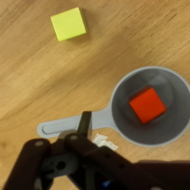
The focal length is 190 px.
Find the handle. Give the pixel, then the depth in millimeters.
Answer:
(56, 128), 216 millimeters

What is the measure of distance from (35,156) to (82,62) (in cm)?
17.3

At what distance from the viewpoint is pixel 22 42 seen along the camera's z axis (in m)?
0.259

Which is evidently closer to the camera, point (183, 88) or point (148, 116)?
point (183, 88)

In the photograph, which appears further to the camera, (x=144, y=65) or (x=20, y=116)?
(x=20, y=116)

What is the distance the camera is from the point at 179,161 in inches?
10.35

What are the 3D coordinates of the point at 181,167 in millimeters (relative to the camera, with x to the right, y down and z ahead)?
(41, 35, 90)

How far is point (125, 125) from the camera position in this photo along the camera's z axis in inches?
8.94

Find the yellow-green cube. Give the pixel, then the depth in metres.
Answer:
[69,24], 0.219 metres

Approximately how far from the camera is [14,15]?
0.831ft

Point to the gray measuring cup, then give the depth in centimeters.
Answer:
(180,105), 21.7 centimeters

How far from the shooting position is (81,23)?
217mm

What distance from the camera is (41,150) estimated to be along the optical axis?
0.337 feet

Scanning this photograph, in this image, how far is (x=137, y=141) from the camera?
8.11 inches

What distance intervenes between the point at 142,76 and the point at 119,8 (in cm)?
8.7

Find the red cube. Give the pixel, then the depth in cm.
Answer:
[147,105], 22.4 cm

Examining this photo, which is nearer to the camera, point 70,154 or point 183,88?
point 70,154

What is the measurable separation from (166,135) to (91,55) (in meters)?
0.133

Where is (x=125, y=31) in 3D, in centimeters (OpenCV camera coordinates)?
(3.9, -7.9, 23.9)

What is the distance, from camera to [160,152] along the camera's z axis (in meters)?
0.264
